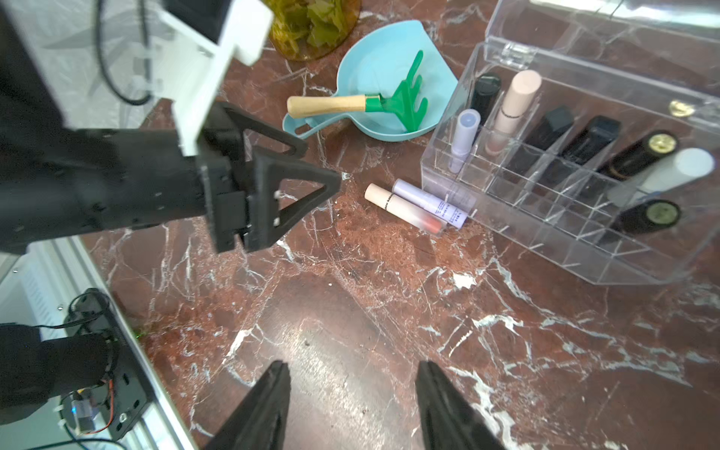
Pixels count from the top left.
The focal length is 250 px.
What is the distance between the spot at pixel x=74, y=410 and the spot at pixel x=264, y=281, measured point to point, in cm? A rough figure will do. Answer in a sentence.
Answer: distance from the spot at pixel x=74, y=410 to the spot at pixel x=264, y=281 is roughly 31 centimetres
What is the distance between the spot at pixel x=494, y=420 and the spot at pixel x=373, y=336, measured point to point, in cm? A rough figure will do. Answer in a sentence.
Answer: distance from the spot at pixel x=494, y=420 to the spot at pixel x=373, y=336 is roughly 12 centimetres
What is the distance between the spot at pixel x=408, y=162 and the spot at pixel x=214, y=43, measured point to point, in cm? A rough figure will do. Answer in a sentence.
Answer: distance from the spot at pixel x=408, y=162 to the spot at pixel x=214, y=43 is roughly 21 centimetres
